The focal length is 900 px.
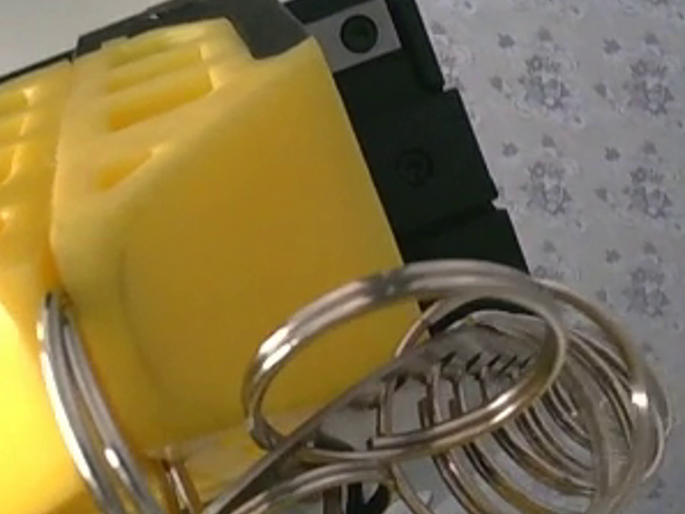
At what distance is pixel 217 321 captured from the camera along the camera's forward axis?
65 mm

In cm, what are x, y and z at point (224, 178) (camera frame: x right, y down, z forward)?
(-0.9, -0.6, 6.9)

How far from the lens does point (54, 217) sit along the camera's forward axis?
6.3cm

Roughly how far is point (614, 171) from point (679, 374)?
0.638 ft

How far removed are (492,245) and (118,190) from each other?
0.287 feet

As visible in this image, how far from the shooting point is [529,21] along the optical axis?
72.9 centimetres

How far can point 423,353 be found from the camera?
0.081m

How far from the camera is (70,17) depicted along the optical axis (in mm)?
140

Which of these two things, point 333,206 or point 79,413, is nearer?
point 79,413

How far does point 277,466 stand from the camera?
0.228 ft

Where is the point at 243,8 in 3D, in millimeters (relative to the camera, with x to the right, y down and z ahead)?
(-12, -30, 108)

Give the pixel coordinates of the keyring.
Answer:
(529, 413)

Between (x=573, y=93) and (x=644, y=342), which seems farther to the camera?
(x=644, y=342)

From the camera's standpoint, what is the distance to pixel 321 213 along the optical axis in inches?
2.98

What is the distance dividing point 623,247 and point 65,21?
0.693 meters

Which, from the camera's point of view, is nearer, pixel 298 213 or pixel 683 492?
pixel 298 213

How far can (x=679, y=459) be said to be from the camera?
0.817m
